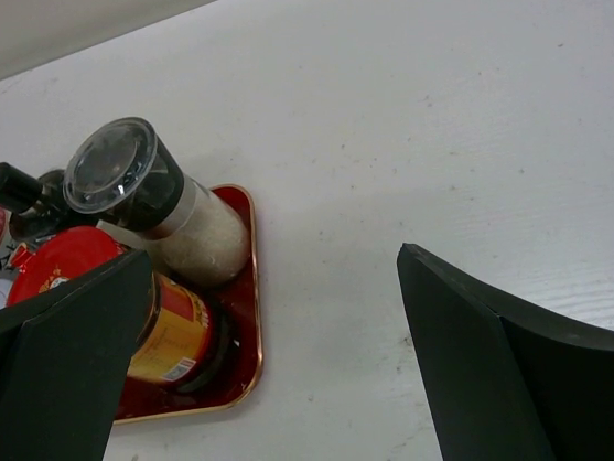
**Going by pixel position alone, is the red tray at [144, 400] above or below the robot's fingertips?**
In the picture, the red tray at [144, 400] is below the robot's fingertips.

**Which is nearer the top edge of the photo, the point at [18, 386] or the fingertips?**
The fingertips are nearer the top of the photo than the point at [18, 386].

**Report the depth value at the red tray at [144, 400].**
That's 30 cm.

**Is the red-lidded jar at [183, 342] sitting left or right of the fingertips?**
Left, judging by the image.

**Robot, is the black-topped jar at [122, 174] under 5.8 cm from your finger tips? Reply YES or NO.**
NO

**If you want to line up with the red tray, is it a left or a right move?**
Left for the red tray.

